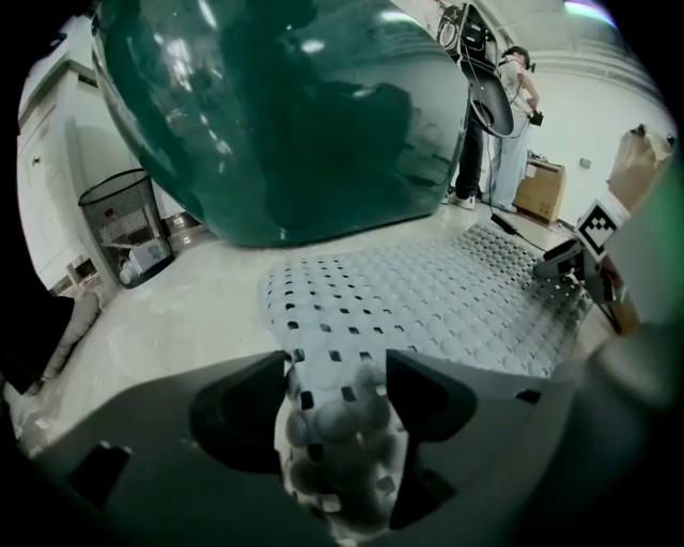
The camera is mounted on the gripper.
1. Range to the point at (206, 282)? Give it in cm.
24 centimeters
2. What's the camera-distance offset of the point at (343, 238) beyond the point at (247, 315)? Give it in cm.
18 centimeters
3. Depth to the point at (241, 200), please. Give it in cm.
24 centimeters
4. Tell me which of the point at (348, 199) and the point at (264, 166) is more distant from the lens.
the point at (348, 199)
5. Distance from camera to the point at (249, 265): does it exceed 36 centimeters? Answer yes or no.
no
6. Between the point at (348, 199) and the point at (206, 282), what's the distance? Give it in cm.
32 centimeters
